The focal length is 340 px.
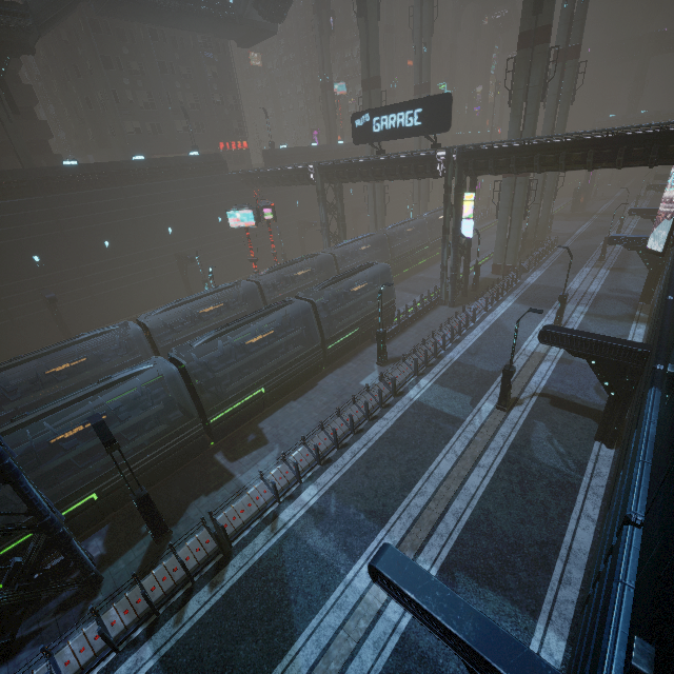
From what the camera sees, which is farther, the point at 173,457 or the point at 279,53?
the point at 279,53

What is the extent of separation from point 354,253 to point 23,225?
27.7 m

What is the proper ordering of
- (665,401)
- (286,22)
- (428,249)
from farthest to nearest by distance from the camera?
(286,22)
(428,249)
(665,401)

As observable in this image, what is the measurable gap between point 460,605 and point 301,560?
7.33m

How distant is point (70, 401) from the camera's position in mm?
12844

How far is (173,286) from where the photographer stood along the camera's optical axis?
124 feet

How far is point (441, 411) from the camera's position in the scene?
58.1 ft

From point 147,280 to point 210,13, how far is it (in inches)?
1100

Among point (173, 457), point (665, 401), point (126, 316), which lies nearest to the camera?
point (665, 401)

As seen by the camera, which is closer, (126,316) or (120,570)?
(120,570)

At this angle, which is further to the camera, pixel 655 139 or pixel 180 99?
pixel 180 99

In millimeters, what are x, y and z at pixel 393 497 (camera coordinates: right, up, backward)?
(2270, -6471, -13578)

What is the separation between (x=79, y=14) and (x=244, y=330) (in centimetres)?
3835

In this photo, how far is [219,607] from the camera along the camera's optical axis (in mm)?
10805

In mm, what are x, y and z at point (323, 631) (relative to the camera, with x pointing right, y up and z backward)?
(-389, -8707, -9969)

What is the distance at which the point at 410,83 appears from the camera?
2899 inches

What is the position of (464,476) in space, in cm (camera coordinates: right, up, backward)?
(534, -583, -1407)

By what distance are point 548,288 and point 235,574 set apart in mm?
31862

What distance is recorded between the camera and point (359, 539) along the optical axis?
12234 mm

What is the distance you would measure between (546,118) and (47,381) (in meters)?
48.1

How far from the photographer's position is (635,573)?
5391mm

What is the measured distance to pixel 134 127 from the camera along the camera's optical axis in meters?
39.4

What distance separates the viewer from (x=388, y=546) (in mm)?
7133
